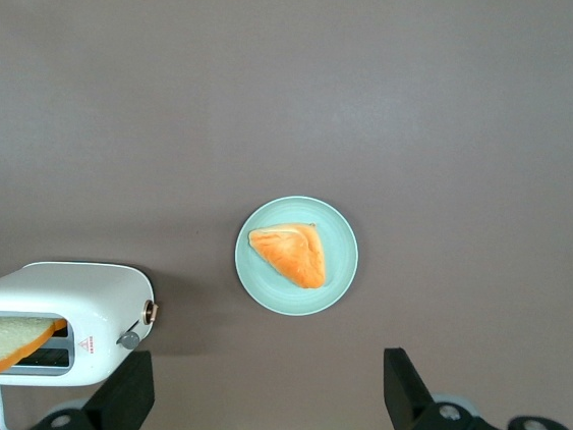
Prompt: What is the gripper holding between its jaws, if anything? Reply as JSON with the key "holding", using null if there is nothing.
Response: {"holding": null}

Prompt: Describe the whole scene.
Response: A pale green plate with a golden, roughly triangular pastry sits on a plain grey-brown surface. To the left is a white toaster with a slice of bread in it. Two dark gripper jaws show at the bottom edge of the photo.

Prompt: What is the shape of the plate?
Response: Round

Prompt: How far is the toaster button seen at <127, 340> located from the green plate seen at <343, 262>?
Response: around 34.2 cm

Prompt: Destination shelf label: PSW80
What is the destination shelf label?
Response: PSW80

